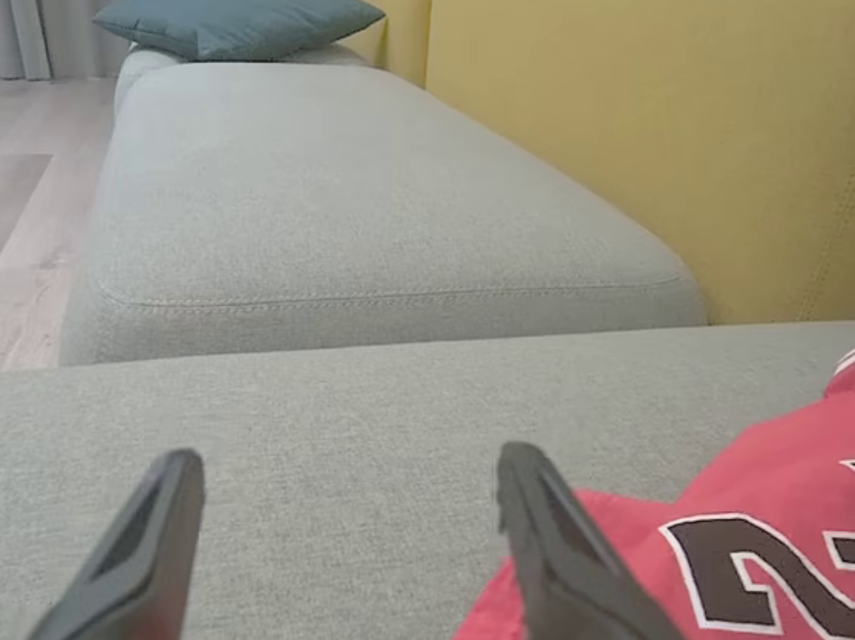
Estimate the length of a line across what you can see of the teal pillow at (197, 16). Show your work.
Physical span ≈ 65.1 cm
Opposite edges: (95, 16), (383, 16)
Apparent span = 383 − 95 = 288 px
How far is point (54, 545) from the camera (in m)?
0.27
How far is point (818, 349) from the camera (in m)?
0.44
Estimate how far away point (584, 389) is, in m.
0.38
